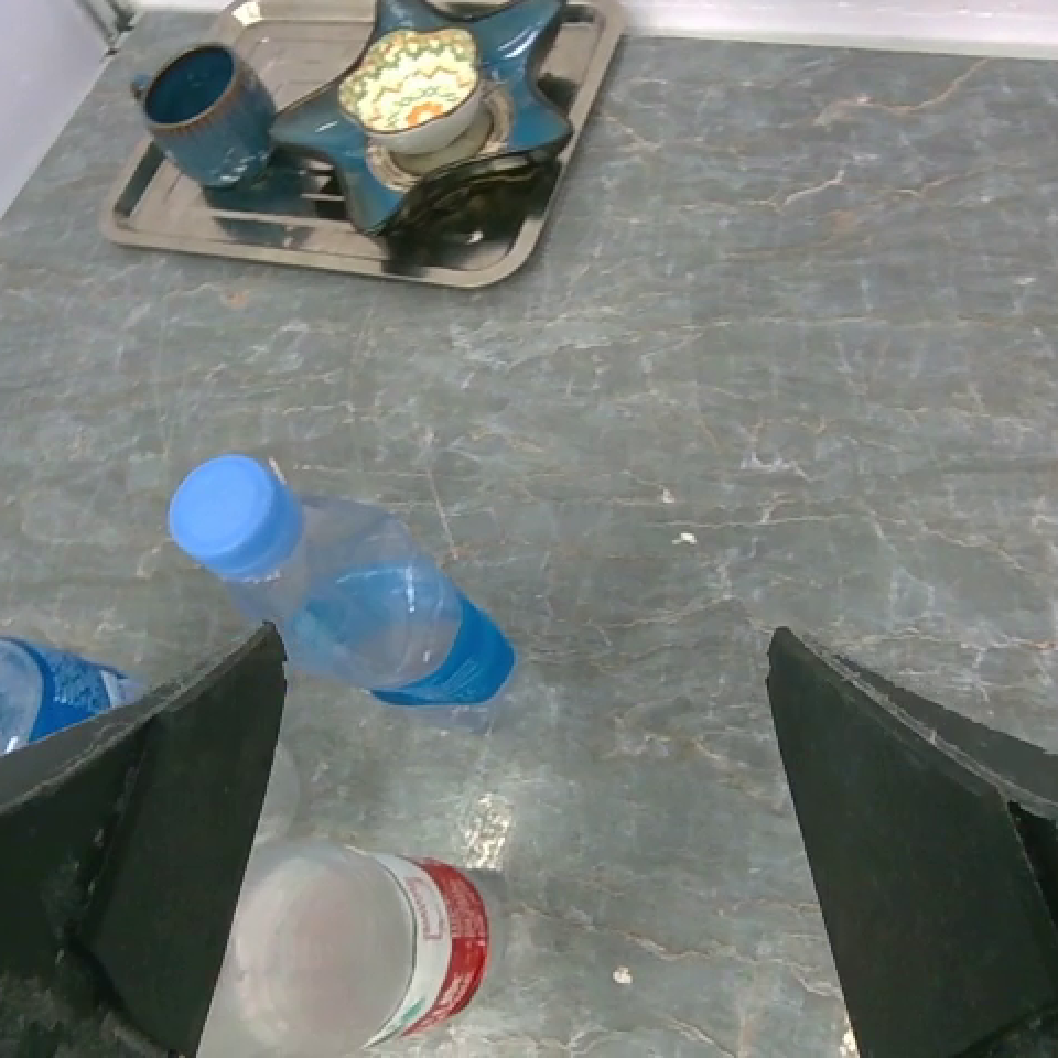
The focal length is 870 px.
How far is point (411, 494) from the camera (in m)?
0.486
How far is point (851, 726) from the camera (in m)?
0.112
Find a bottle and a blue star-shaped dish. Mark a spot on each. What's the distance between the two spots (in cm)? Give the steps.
Bottle: at (366, 611), depth ~ 28.9 cm
Blue star-shaped dish: at (512, 34), depth ~ 56.3 cm
Offset across the image ~ 35.7 cm
Depth offset = 56.3 - 28.9 = 27.4 cm
Straight-line distance = sqrt(offset across the image**2 + depth offset**2) = sqrt(35.7**2 + 27.4**2) = 45.0 cm
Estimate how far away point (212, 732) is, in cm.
11.7
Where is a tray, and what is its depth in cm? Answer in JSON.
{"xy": [287, 219], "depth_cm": 59.8}
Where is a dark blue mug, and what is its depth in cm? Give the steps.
Position in the image: (210, 111)
Edge pixels: (177, 55), (247, 182)
Apparent span = sqrt((247 - 177)**2 + (182 - 55)**2) = 145 px
True span ~ 9.7 cm
Distance = focal length * true span / apparent span = 870 * 9.7 / 145 = 58.2 cm
